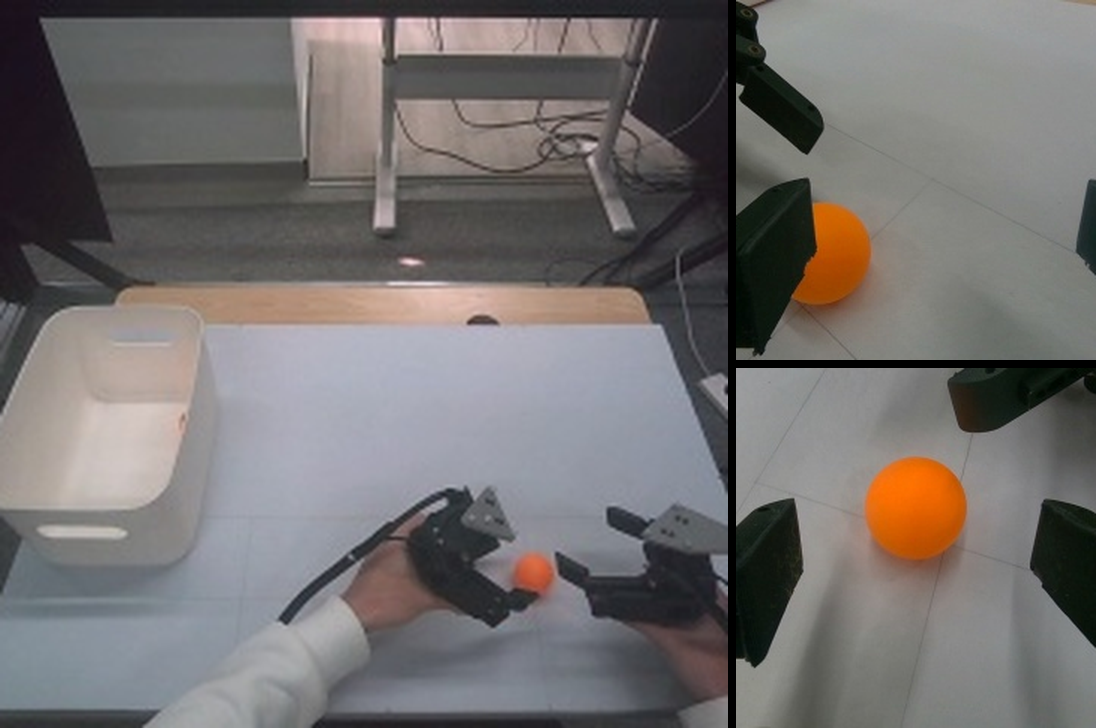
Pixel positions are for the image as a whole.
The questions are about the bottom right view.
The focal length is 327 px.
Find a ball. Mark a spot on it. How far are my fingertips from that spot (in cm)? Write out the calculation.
Where the fingertips would meet: pixel (910, 534), depth ~ 10.8 cm
Ball: pixel (917, 507), depth ~ 11.4 cm
Forward = object depth - fingertip depth = 11.4 - 10.8 = 0.6 cm
Right of the fingertips ~ 0.2 cm
Down from the fingertips ~ -1.0 cm
Distance = sqrt(forward**2 + right**2 + down**2) = sqrt(0.6**2 + 0.2**2 + (-1.0)**2) = 1.2 cm
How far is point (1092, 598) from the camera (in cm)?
8.5
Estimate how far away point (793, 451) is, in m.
0.162
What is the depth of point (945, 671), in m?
0.125
